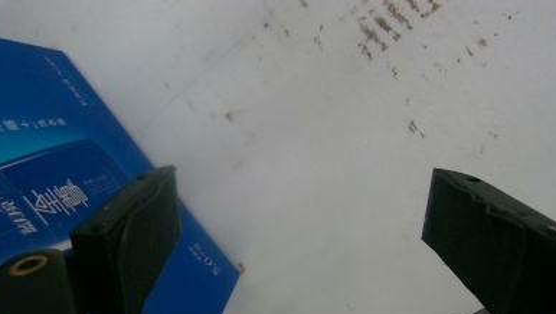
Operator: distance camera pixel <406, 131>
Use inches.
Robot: 9.6 in
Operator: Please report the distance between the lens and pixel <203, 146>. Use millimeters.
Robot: 259 mm
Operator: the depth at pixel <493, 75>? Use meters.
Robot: 0.231 m
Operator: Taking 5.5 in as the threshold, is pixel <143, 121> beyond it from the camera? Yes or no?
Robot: Yes
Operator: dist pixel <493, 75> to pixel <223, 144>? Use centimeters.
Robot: 20.9 cm
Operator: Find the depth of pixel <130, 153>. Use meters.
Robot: 0.246 m
